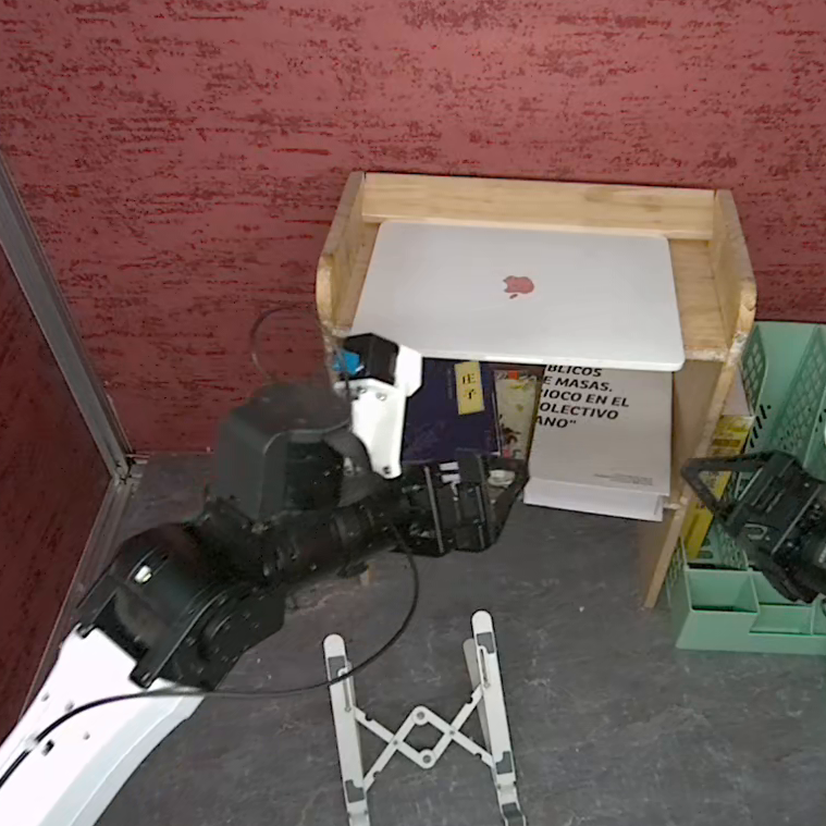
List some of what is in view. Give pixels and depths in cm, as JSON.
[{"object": "silver folding laptop stand", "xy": [423, 736], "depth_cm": 88.0}]
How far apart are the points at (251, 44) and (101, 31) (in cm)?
15.2
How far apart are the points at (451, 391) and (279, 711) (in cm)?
44.5
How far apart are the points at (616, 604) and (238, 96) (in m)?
0.756
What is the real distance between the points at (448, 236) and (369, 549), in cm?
46.1
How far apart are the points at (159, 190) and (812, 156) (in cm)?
76.1
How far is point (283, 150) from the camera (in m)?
0.891
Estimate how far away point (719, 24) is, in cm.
79.7
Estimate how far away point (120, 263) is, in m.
1.010
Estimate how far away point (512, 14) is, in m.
0.788
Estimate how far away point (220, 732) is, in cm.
94.9
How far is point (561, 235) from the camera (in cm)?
82.7
